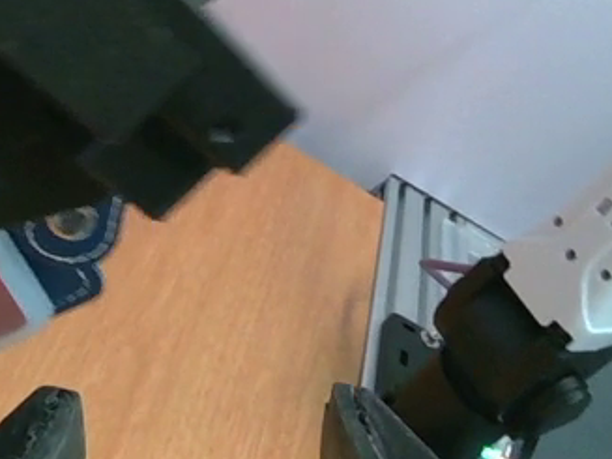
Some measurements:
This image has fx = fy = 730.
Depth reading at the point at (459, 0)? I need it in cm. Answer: 65.0 centimeters
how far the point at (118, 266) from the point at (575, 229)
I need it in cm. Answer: 26.8 centimeters
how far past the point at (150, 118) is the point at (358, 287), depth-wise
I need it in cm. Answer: 50.2 centimeters
